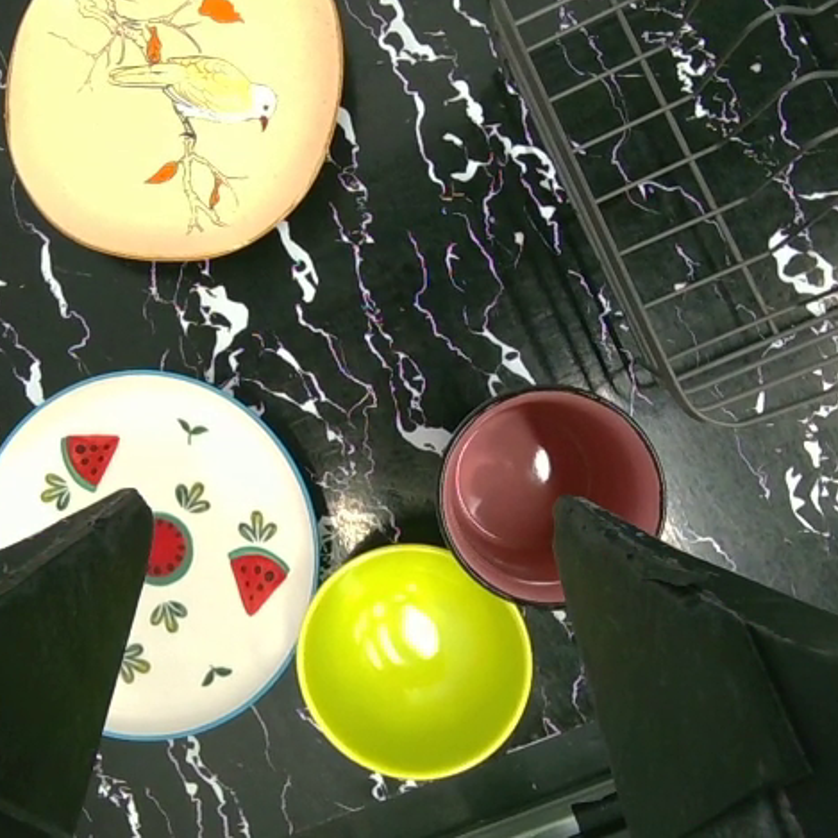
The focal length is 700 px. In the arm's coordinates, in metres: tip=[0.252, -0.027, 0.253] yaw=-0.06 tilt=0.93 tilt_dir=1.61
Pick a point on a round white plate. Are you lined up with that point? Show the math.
Round white plate: at (213, 599)
Spot straight below the gripper: (412, 473)
Gap right in the picture ≈ -0.111 m
Gap up in the picture ≈ -0.073 m
Picture right, in the arm's axes = (cos(yaw), sin(yaw)) = (cos(-0.06), sin(-0.06)) = (0.998, -0.060)
Picture up, in the arm's axes = (-sin(yaw), cos(yaw)) = (0.060, 0.998)
Move = gap right * picture right + gap up * picture up = -0.111 * (0.998, -0.060) + (-0.073) * (0.060, 0.998) = (-0.115, -0.066) m
New position = tip + move = (0.252, -0.027) + (-0.115, -0.066) = (0.137, -0.093) m
Distance to move = sqrt((-0.115)^2 + (-0.066)^2) = 0.133 m
Lined up (within 0.02 m)? 0.133 >= 0.02, so no
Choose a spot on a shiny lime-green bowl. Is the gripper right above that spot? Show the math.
Shiny lime-green bowl: at (413, 660)
Spot straight below the gripper: (412, 473)
Gap right in the picture ≈ 0.003 m
Gap up in the picture ≈ -0.098 m
Picture right, in the arm's axes = (cos(yaw), sin(yaw)) = (cos(-0.06), sin(-0.06)) = (0.998, -0.060)
Picture up, in the arm's axes = (-sin(yaw), cos(yaw)) = (0.060, 0.998)
Move = gap right * picture right + gap up * picture up = 0.003 * (0.998, -0.060) + (-0.098) * (0.060, 0.998) = (-0.003, -0.098) m
New position = tip + move = (0.252, -0.027) + (-0.003, -0.098) = (0.249, -0.125) m
Distance to move = sqrt((-0.003)^2 + (-0.098)^2) = 0.098 m
Lined up (within 0.02 m)? 0.098 >= 0.02, so no
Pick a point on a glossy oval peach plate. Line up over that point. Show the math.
Glossy oval peach plate: at (172, 106)
Spot straight below the gripper: (412, 473)
Gap right in the picture ≈ -0.141 m
Gap up in the picture ≈ 0.212 m
Picture right, in the arm's axes = (cos(yaw), sin(yaw)) = (cos(-0.06), sin(-0.06)) = (0.998, -0.060)
Picture up, in the arm's axes = (-sin(yaw), cos(yaw)) = (0.060, 0.998)
Move = gap right * picture right + gap up * picture up = -0.141 * (0.998, -0.060) + 0.212 * (0.060, 0.998) = (-0.128, 0.220) m
New position = tip + move = (0.252, -0.027) + (-0.128, 0.220) = (0.124, 0.193) m
Distance to move = sqrt((-0.128)^2 + 0.220^2) = 0.255 m
Already lined up (within 0.02 m)? 0.255 >= 0.02, so no
